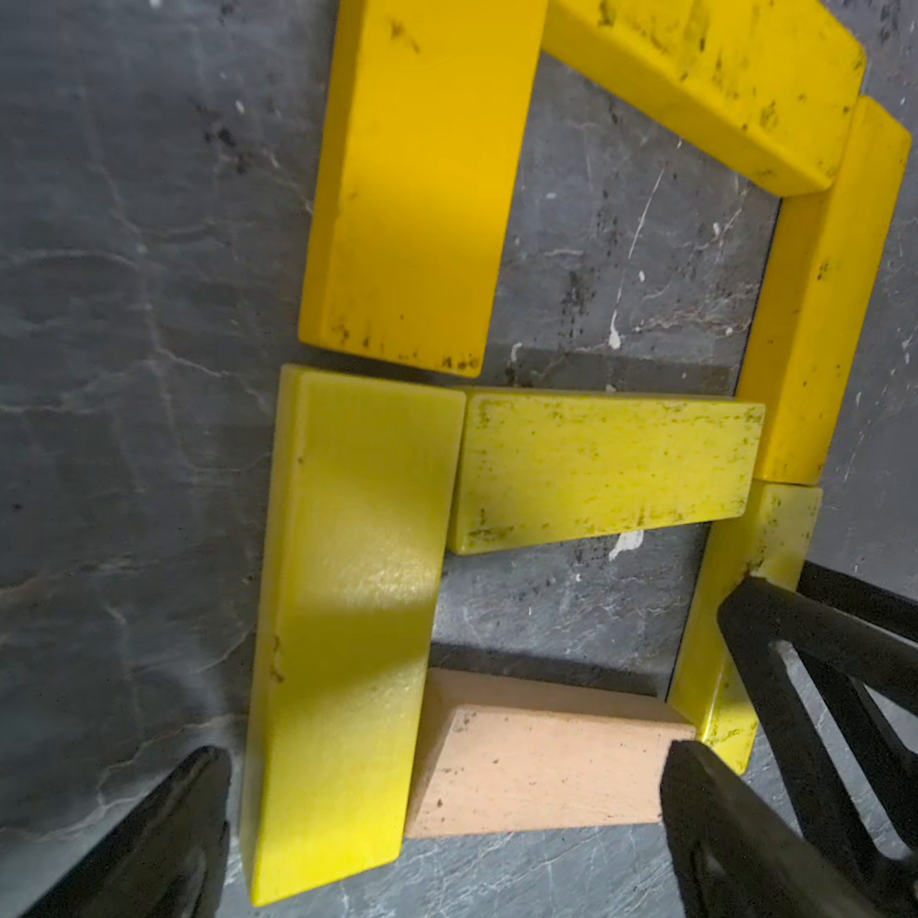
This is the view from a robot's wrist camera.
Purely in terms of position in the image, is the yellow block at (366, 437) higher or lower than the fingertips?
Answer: In the image, the yellow block at (366, 437) appears higher than the fingertips.
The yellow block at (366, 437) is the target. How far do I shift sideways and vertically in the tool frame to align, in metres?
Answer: It's 0.013m left and 0.053m up in the gripper's frame.
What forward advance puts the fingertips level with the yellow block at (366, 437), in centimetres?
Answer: Approximately 1.9cm.
